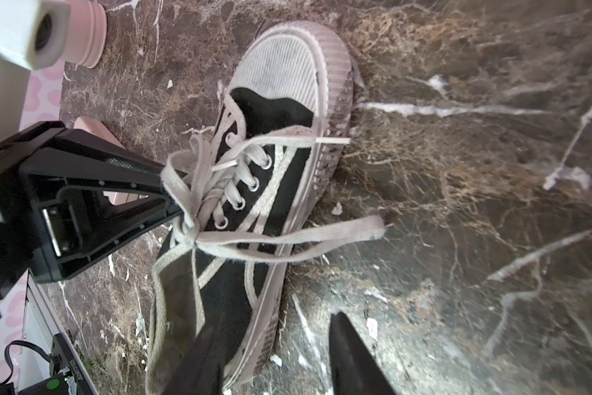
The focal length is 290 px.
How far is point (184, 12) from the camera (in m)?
0.31
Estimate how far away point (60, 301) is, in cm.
51.7
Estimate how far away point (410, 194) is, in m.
0.17
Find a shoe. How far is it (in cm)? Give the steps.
Position in the image: (249, 190)
Edges: (146, 372), (352, 92)
Size in the image = √((352 - 146)² + (372 - 92)²) = 348 px
Actual size ≈ 20.6 cm
Depth = focal length · actual size / size in the image = 290 · 20.6 / 348 = 17.2 cm
